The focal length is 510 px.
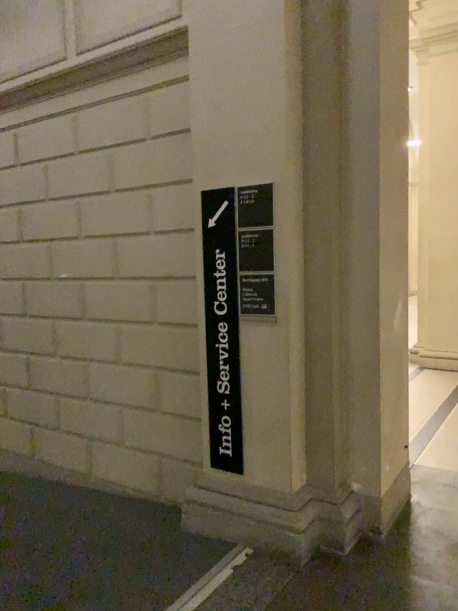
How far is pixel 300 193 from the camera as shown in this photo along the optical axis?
8.28 ft

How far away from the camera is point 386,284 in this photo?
2.55 metres

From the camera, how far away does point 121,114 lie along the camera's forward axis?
3158 millimetres

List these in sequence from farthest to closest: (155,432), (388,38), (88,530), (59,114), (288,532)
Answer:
(59,114) → (155,432) → (88,530) → (388,38) → (288,532)

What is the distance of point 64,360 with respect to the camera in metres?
3.64

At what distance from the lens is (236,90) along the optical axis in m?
2.51

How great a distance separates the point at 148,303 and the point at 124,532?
1.32 metres

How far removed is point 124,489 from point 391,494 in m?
1.73

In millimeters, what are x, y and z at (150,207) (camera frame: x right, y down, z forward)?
(-473, -555, 3084)

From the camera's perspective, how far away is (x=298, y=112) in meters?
2.46

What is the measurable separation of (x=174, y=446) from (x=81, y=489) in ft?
3.01

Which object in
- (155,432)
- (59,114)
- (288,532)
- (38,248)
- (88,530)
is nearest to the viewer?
(288,532)

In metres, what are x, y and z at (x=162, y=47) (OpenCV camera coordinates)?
(-0.38, -1.44, 2.92)

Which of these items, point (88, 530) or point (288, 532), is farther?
point (88, 530)

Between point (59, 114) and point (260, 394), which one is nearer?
point (260, 394)

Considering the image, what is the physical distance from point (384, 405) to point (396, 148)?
1326 millimetres

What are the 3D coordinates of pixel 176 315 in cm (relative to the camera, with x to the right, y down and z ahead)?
(-31, 10, 303)

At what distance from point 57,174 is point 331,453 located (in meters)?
2.57

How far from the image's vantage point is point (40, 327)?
3.76 metres

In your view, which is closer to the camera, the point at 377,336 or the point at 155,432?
the point at 377,336

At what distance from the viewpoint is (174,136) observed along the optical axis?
2.94 m

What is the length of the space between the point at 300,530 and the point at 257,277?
4.12ft

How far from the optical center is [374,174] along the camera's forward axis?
2541 millimetres
